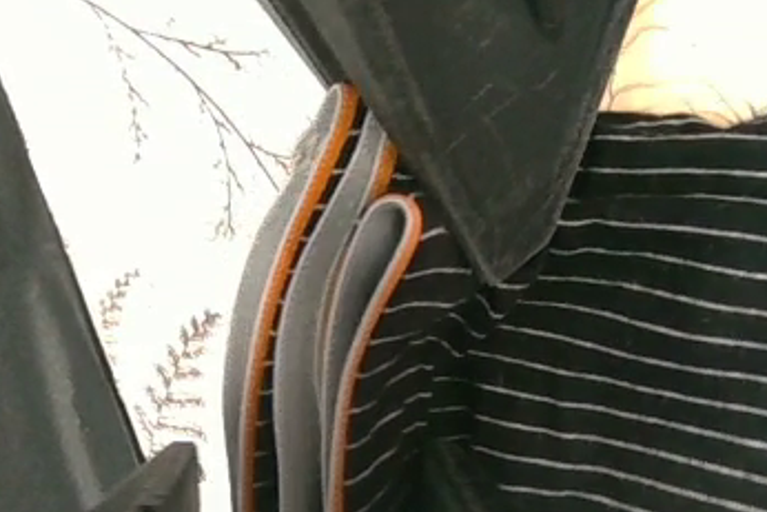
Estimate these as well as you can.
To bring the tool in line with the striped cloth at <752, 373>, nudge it right.
